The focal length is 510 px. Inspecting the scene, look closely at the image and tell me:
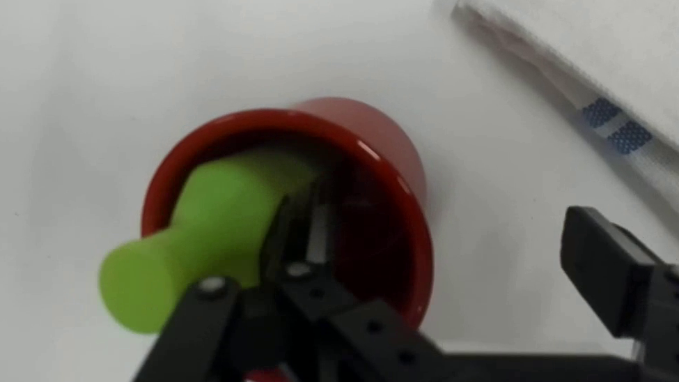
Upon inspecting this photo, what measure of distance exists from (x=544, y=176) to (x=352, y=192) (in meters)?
0.079

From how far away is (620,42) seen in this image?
0.168 m

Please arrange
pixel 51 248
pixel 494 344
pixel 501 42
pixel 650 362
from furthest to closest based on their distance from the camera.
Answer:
pixel 51 248 > pixel 494 344 > pixel 501 42 > pixel 650 362

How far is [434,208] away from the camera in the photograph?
218mm

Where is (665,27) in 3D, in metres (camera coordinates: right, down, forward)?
(0.108, -0.054, 0.165)

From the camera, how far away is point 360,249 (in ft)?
0.715

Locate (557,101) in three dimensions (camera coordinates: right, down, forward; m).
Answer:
(0.084, -0.035, 0.194)

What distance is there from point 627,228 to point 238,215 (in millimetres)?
156

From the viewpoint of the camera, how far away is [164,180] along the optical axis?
16.0cm

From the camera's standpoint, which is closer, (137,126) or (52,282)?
(137,126)

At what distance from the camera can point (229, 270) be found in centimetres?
12.7

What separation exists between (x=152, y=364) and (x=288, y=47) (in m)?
0.155

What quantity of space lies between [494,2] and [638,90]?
0.057 meters

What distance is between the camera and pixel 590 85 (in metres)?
0.171

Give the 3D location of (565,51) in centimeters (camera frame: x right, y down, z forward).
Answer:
(7.7, -4.7, 17.0)

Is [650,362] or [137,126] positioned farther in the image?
[137,126]

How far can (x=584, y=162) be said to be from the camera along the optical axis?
198mm

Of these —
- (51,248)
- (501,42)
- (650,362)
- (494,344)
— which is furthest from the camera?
(51,248)

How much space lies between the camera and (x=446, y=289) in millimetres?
227

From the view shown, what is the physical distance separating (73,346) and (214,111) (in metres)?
0.163

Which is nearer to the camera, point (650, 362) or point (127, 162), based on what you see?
point (650, 362)

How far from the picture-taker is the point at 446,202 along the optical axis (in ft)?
0.710
